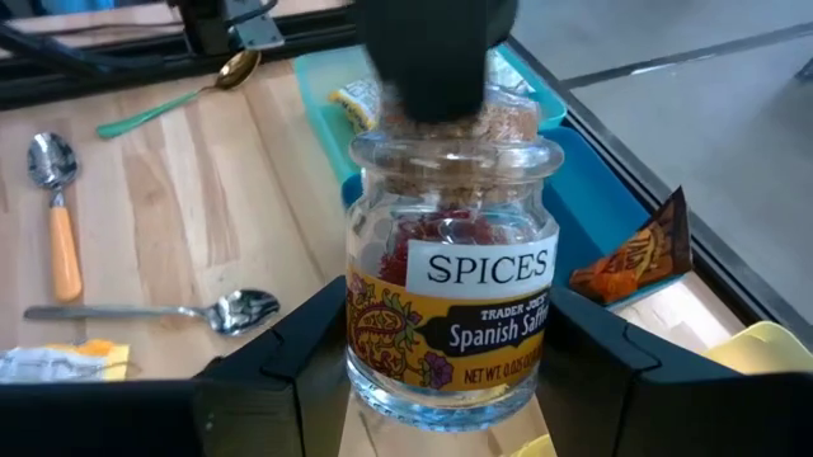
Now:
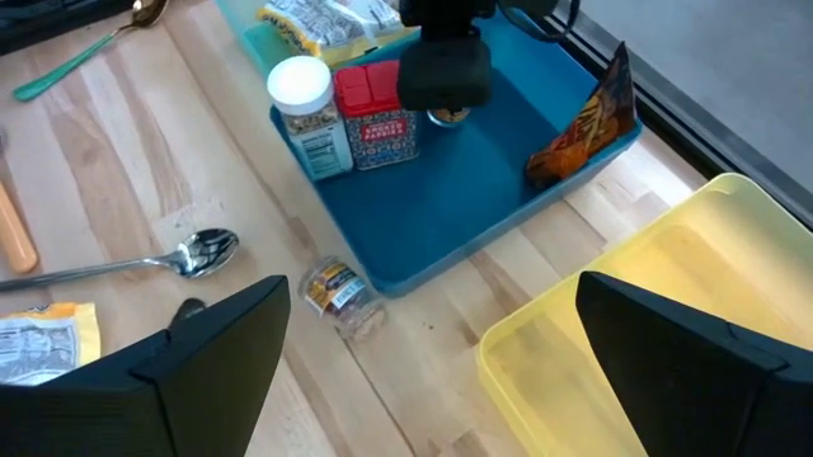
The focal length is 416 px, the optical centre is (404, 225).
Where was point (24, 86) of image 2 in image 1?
[108, 125]
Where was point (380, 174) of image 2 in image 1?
hidden
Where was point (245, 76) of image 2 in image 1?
[309, 148]
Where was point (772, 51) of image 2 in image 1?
[786, 191]
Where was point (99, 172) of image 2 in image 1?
[158, 214]
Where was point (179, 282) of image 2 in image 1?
[213, 338]
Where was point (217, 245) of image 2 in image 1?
[261, 307]
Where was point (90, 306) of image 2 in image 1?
[125, 348]
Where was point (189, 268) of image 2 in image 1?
[227, 325]
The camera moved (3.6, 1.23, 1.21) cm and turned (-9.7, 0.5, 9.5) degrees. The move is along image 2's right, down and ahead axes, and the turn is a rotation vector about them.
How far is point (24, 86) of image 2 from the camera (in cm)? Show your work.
Match in image 1: (108, 125)
Lens distortion: small
With the camera's turn undone = (108, 125) rotated by (9.7, -0.5, -9.5) degrees = (69, 101)
Disparity in x = 69 − 24 = 45 px
Pixels from centre = 69 − 404 = -335 px
Depth = (focal length × move right − pixels from centre × move ahead) ÷ disparity = (416 × 3.6 − (-335) × 1.21) ÷ 45 = (1497.6 − (-405.35)) ÷ 45 = 1902.95 ÷ 45 = 42.3 cm
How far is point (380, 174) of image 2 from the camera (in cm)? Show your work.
Match in image 1: hidden, so can't triangulate
Depth ≈ 38.3 cm
